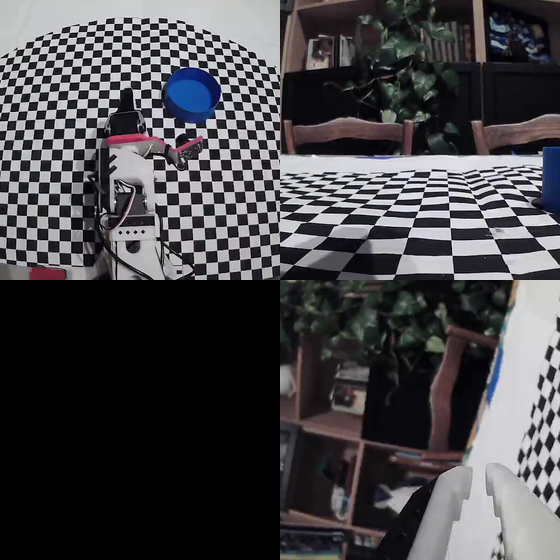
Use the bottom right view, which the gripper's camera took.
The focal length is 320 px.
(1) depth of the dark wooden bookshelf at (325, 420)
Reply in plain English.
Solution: Measured from the camera, the dark wooden bookshelf at (325, 420) is 168.1 cm away.
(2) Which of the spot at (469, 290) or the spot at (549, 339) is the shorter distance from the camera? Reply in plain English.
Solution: Between the spot at (469, 290) and the spot at (549, 339), the lens is nearest to the spot at (549, 339).
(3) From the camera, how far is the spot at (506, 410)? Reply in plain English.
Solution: The spot at (506, 410) has a depth from the camera of 51.9 cm.
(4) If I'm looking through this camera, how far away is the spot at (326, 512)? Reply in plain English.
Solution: The distance between the lens and the spot at (326, 512) is 178.6 cm.
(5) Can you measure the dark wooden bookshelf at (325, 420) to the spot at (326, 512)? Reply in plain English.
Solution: In the real scene, the dark wooden bookshelf at (325, 420) and the spot at (326, 512) are separated by 56.5 cm, point to point.
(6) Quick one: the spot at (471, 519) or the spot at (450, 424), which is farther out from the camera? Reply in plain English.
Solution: Checking the spot at (450, 424) against the spot at (471, 519), the farther from the camera turns out to be the spot at (450, 424).
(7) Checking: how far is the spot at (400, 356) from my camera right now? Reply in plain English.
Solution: The distance between the lens and the spot at (400, 356) is 109.2 cm.
